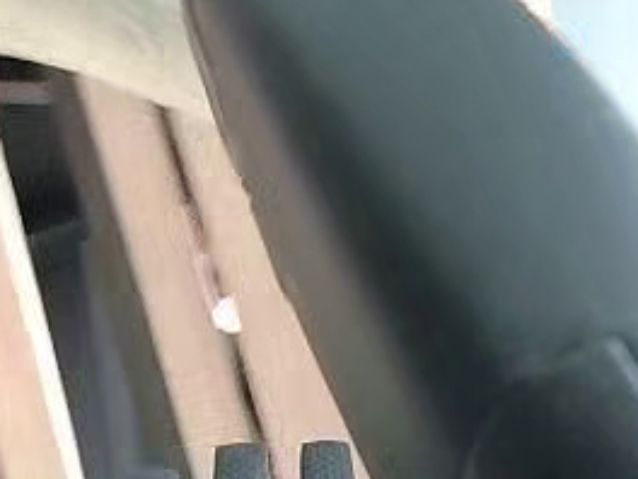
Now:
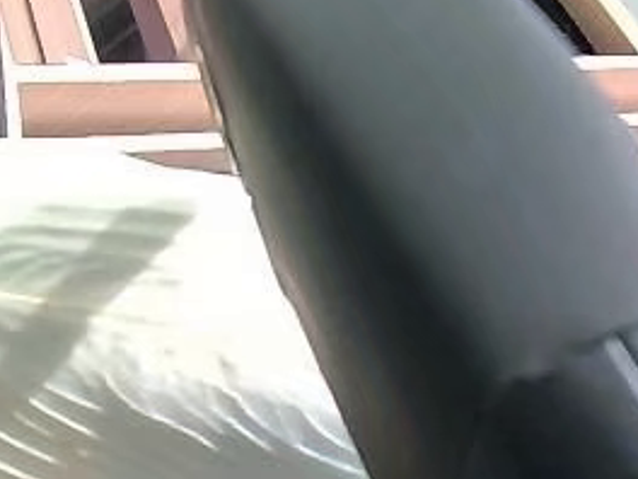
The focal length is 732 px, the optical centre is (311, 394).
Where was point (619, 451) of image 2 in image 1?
on the gripper
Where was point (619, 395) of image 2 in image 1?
on the gripper
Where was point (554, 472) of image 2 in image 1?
on the gripper
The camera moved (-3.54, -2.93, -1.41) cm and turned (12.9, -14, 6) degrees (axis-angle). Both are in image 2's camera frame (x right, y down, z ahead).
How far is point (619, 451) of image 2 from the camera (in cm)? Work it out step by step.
In image 1: it moves with the camera, so can't triangulate
Depth by eye ≈ 5.0 cm
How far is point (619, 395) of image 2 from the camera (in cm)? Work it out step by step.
In image 1: it moves with the camera, so can't triangulate
Depth by eye ≈ 5.0 cm
